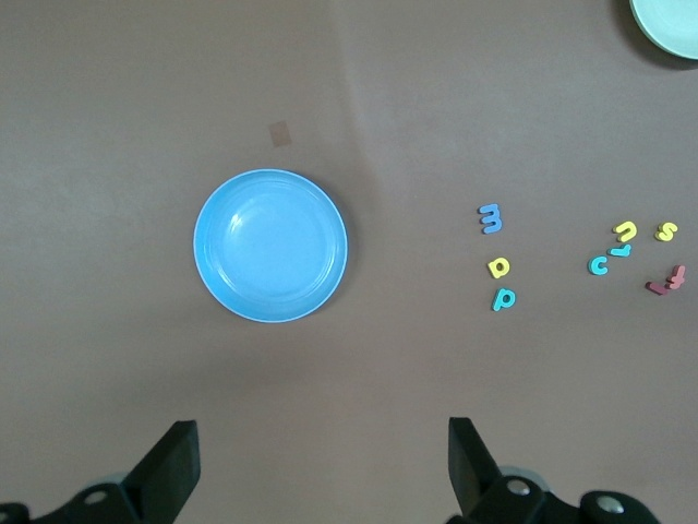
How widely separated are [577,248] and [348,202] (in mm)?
314

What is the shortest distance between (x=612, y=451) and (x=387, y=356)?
1.177 ft

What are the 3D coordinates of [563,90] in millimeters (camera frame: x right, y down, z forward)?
(269, -226, 535)

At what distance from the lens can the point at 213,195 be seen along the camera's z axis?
20.86 inches

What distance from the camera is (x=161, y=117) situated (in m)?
0.544

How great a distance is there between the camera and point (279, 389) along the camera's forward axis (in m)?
0.598

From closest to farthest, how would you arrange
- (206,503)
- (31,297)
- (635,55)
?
(635,55) → (31,297) → (206,503)

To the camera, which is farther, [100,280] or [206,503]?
[206,503]

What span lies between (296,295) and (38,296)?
360mm

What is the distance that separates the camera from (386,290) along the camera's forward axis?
22.67 inches

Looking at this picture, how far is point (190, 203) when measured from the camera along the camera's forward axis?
22.07 inches

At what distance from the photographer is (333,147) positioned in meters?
0.548

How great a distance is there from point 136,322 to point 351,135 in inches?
15.36

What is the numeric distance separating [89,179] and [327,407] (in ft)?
1.469

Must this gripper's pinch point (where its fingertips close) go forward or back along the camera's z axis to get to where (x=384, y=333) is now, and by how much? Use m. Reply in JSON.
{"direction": "forward", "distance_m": 0.420}

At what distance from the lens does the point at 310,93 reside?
0.538m

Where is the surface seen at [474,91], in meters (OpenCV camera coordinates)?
(0.156, -0.224, 0.536)

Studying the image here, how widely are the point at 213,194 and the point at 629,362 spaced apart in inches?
24.03

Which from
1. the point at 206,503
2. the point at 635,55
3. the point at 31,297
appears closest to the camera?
the point at 635,55

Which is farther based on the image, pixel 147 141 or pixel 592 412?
pixel 592 412

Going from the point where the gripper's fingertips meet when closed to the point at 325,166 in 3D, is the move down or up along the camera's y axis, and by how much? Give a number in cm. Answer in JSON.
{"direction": "up", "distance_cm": 19.3}

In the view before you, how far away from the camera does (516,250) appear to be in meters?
0.566

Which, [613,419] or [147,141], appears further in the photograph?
[613,419]

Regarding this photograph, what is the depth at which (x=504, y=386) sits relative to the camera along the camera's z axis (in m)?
0.595

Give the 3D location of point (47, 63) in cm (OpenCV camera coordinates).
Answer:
(-38.9, -25.9, 53.5)

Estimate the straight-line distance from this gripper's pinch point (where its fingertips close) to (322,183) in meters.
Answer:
0.428

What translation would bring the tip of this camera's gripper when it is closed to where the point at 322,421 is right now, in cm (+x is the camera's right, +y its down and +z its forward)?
(-3.3, 16.0, 44.1)
